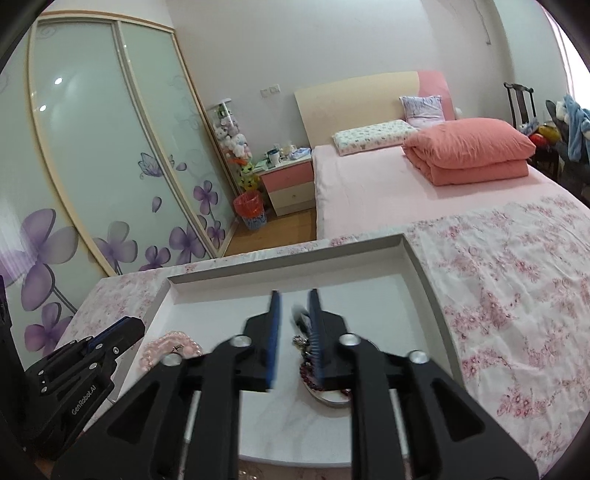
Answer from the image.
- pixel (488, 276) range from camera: 0.177 m.
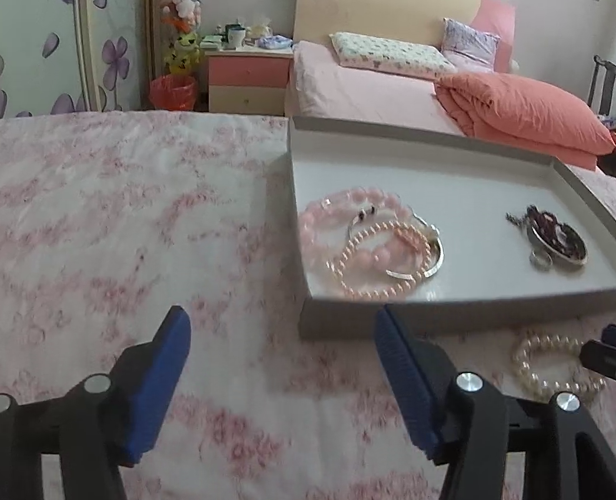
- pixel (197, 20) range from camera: 1.747 m.
